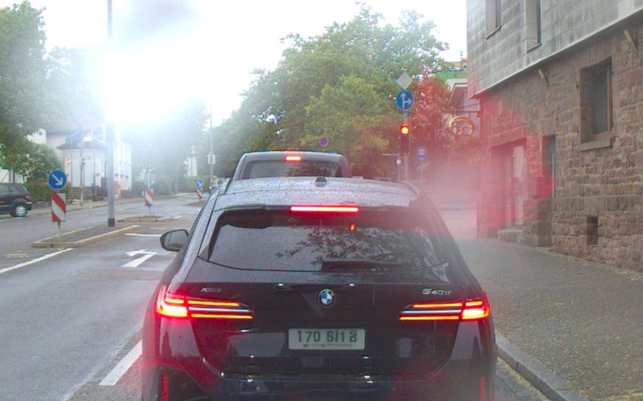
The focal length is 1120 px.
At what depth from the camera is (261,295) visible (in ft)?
17.5

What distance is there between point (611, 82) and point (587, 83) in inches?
38.6

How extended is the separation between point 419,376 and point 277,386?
2.22 feet

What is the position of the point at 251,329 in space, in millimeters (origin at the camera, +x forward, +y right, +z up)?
(5317, -328, -584)

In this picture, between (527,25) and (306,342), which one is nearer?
(306,342)

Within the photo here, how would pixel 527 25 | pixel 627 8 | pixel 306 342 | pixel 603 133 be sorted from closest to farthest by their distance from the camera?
pixel 306 342 → pixel 627 8 → pixel 603 133 → pixel 527 25

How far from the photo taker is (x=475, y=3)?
26530 millimetres

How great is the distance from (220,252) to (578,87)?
48.8 ft

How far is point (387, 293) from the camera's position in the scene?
534 centimetres

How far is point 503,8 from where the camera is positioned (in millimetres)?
23409

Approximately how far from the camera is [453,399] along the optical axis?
5297mm

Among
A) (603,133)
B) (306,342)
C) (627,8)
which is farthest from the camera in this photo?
(603,133)

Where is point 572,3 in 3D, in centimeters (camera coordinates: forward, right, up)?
(1873, 421, 316)

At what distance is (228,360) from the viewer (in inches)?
208

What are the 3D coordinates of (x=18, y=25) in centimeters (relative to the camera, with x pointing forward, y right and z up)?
(5800, -1568, 866)

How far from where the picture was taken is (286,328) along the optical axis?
16.5 feet

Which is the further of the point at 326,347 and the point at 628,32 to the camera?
the point at 628,32

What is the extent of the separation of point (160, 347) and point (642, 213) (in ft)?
39.3

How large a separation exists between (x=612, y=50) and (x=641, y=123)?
1681 millimetres

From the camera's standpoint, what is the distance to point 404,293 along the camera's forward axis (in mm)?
5385

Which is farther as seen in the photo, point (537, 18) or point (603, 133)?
point (537, 18)

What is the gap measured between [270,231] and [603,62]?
549 inches

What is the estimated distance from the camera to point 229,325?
530cm
